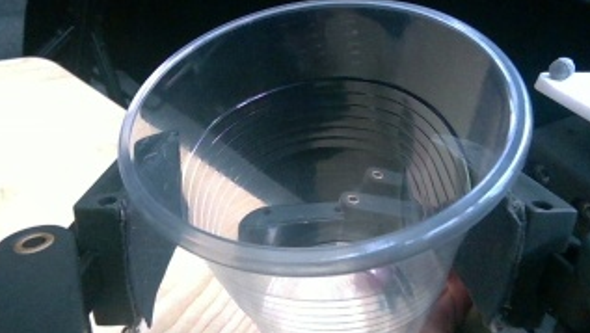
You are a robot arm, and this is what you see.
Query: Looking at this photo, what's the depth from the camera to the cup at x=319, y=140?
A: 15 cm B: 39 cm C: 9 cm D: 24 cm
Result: A
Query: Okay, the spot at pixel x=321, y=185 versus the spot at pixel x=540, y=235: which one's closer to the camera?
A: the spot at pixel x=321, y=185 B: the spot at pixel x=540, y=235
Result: B
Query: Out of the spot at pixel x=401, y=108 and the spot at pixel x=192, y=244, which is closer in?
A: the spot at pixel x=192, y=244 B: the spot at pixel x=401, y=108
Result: A
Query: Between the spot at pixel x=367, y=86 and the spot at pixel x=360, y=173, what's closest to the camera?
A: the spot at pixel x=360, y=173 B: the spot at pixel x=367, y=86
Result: B
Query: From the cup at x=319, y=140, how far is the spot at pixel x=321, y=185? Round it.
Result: 2 cm
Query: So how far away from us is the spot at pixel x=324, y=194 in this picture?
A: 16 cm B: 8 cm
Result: A
